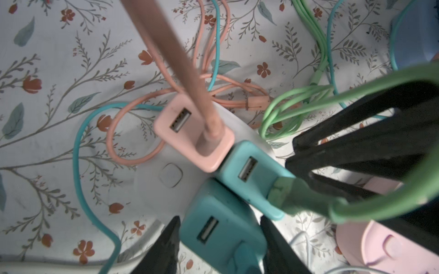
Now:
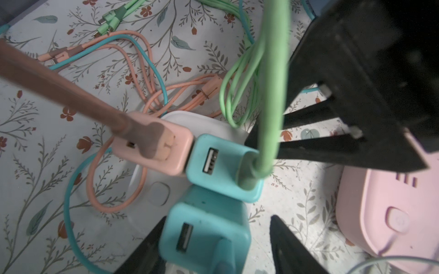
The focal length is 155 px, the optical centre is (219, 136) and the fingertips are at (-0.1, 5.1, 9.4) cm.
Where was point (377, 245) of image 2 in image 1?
[368, 258]
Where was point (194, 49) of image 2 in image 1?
[275, 24]
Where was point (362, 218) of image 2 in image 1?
[365, 235]
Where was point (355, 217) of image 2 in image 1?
[359, 233]
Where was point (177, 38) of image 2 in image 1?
[263, 5]
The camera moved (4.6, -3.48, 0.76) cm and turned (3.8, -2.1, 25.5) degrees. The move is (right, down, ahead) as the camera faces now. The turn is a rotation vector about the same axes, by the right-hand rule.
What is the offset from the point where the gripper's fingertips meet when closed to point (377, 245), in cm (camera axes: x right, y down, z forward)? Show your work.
Match in image 1: (368, 258)
Lens distortion: small
With the camera's turn undone = (368, 258) rotated by (-3.8, 2.1, -25.5) degrees = (430, 195)
Parallax in x = 430 − 377 = 53 px
Pixels from centre = 430 − 219 = 211 px
Depth = (focal length × move right − pixels from centre × move ahead) ÷ parallax = (155 × 4.6 − 211 × 0.76) ÷ 53 = (713 − 160.36) ÷ 53 = 552.64 ÷ 53 = 10.4 cm
Right of the camera ≈ 10.7 cm
Down from the camera ≈ 6.9 cm
Offset = (right, down, depth) − fingertips = (10.7, 6.9, 10.4) − (-0.1, 5.1, 9.4) = (10.8, 1.8, 1.0) cm
Would closing now pinch that exact spot? no
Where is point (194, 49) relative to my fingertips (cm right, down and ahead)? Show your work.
Match in image 1: (275, 24)
Lens distortion: small, but non-square pixels can throw off triangulation
Depth ≈ 18.4 cm
Right of the camera ≈ -3.0 cm
Down from the camera ≈ -9.7 cm
Offset = (right, down, depth) − fingertips = (-3.0, -9.7, 18.4) − (-0.1, 5.1, 9.4) = (-2.9, -14.8, 9.0) cm
Would closing now pinch that exact spot? no
